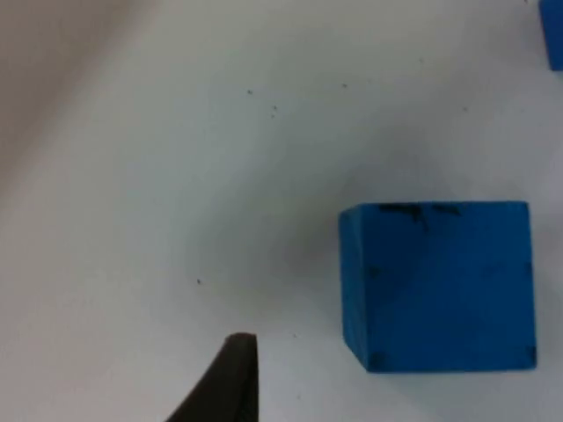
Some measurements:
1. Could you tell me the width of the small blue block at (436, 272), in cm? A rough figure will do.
I'd say 6 centimetres.
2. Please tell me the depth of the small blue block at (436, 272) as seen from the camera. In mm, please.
Close to 153 millimetres.
